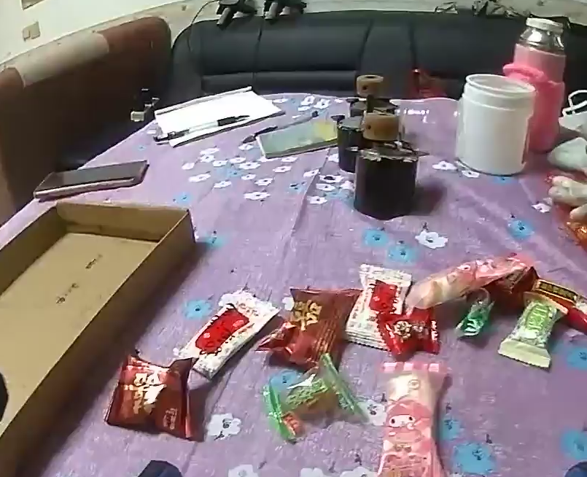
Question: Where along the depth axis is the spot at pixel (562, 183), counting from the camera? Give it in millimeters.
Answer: That's 415 mm.

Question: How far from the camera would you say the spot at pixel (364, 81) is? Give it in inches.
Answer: The camera is 21.4 in from the spot at pixel (364, 81).

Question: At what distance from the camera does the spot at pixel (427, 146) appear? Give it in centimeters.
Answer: The spot at pixel (427, 146) sits about 55.3 cm away.

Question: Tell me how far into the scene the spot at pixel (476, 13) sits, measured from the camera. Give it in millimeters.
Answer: Estimated at 1392 mm.

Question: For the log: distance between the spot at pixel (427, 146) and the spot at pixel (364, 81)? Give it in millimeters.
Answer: My estimate is 117 mm.

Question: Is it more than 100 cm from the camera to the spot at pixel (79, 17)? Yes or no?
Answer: yes

